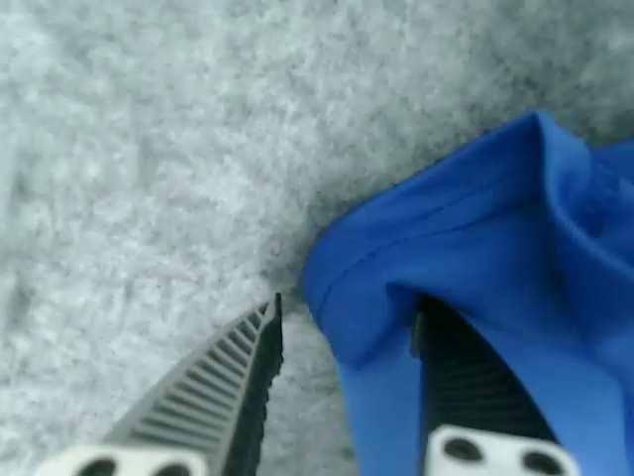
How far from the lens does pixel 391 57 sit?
0.101 m

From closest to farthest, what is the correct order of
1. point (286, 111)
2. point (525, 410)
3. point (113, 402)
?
point (525, 410)
point (286, 111)
point (113, 402)

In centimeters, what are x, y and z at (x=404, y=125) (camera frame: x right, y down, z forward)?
(2.1, -2.7, 10.7)

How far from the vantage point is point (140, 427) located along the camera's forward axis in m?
0.080

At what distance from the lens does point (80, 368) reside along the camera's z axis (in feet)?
0.434

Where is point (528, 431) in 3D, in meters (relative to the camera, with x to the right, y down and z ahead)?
(0.038, 0.034, 0.080)

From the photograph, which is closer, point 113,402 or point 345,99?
point 345,99

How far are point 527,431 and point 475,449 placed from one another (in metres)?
0.013

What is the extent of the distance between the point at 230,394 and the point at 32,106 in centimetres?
7.9

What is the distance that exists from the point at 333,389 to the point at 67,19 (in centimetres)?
11.8

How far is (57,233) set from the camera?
0.376 feet

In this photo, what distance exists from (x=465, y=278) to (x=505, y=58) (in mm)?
53

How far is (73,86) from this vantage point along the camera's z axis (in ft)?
0.331

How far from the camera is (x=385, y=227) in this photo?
0.111 metres

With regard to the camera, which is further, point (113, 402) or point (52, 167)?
point (113, 402)

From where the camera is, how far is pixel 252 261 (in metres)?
0.120

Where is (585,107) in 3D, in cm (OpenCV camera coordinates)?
(6.4, -3.1, 10.7)

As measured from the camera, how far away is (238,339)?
0.108 m

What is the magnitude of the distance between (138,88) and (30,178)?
0.036 meters

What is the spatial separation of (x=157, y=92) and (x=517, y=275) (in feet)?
0.323

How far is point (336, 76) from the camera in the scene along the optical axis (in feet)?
0.335

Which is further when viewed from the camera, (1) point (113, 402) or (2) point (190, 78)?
(1) point (113, 402)

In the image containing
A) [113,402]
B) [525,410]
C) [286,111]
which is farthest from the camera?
[113,402]
